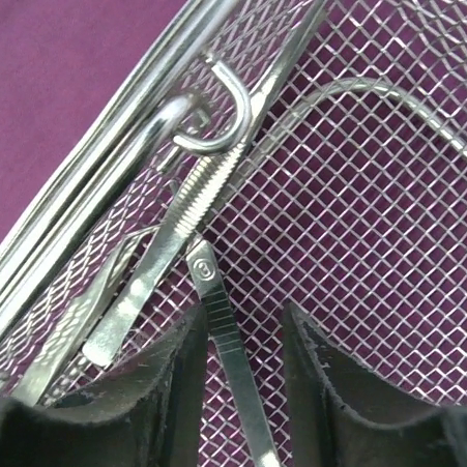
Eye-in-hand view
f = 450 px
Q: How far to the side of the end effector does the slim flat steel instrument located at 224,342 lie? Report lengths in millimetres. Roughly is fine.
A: Left 7mm.
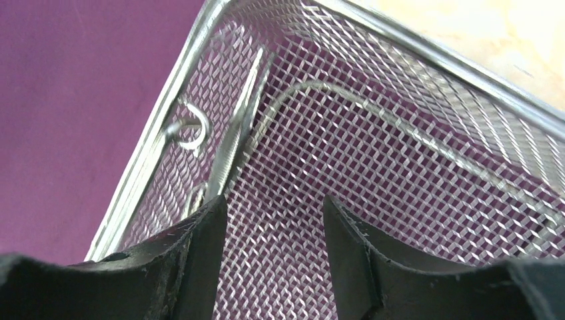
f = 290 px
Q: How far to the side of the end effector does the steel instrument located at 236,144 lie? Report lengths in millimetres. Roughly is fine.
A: Left 23mm.
